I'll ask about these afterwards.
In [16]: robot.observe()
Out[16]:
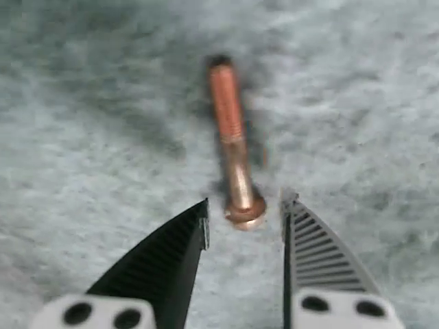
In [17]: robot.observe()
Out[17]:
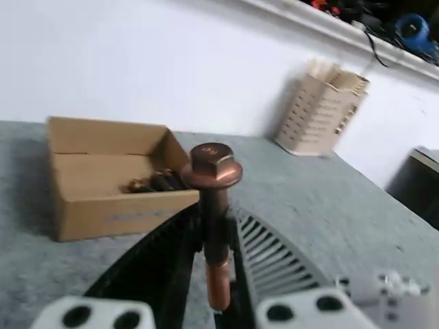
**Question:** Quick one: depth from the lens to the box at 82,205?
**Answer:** 28.3cm.

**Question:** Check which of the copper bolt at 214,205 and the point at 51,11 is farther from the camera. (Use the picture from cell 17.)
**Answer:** The point at 51,11.

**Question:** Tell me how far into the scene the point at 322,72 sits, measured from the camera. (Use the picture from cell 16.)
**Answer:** 10.8cm.

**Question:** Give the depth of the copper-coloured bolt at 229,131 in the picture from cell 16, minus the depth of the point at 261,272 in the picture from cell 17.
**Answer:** 3.2cm.

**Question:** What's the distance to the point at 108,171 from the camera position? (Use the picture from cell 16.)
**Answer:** 14.5cm.

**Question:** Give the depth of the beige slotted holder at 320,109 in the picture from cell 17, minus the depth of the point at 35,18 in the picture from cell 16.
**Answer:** 54.6cm.

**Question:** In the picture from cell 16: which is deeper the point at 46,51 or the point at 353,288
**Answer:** The point at 46,51.

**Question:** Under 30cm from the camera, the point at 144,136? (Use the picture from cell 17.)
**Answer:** No.

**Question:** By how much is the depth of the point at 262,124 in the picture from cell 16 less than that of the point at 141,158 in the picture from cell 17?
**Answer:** 34.4cm.

